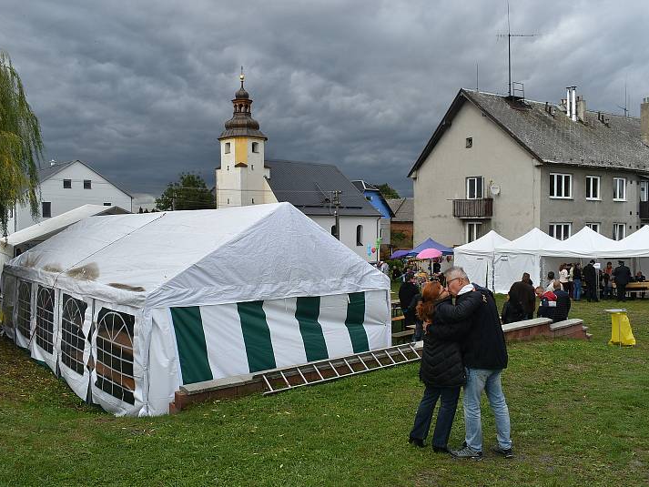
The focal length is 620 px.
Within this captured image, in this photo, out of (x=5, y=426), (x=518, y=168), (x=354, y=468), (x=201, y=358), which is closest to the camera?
(x=354, y=468)

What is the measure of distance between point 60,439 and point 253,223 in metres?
4.68

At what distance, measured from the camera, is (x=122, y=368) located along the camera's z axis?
8950mm

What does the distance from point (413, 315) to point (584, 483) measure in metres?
8.40

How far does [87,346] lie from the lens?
10022 mm

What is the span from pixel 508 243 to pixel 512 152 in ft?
22.8

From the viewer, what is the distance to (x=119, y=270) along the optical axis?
33.1 ft

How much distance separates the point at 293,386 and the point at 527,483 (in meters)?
4.22

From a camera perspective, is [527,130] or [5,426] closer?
[5,426]

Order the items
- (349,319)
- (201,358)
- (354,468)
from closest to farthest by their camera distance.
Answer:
1. (354,468)
2. (201,358)
3. (349,319)

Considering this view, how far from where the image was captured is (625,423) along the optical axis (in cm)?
694

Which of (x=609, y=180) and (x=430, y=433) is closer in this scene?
(x=430, y=433)

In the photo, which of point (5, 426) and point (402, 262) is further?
point (402, 262)

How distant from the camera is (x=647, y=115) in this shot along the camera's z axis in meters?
38.2

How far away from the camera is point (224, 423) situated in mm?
7262

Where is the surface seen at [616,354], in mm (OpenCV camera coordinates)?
(5382, 2046, 11458)

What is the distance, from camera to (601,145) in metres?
34.9

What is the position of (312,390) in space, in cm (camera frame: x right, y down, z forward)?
(-17, 208, 874)

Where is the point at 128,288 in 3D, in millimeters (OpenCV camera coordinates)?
(-2861, 652, 9044)

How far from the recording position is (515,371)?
31.6 ft

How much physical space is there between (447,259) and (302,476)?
29.2 metres

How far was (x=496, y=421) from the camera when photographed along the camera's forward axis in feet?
19.3

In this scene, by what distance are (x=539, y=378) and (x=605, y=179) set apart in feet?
91.4
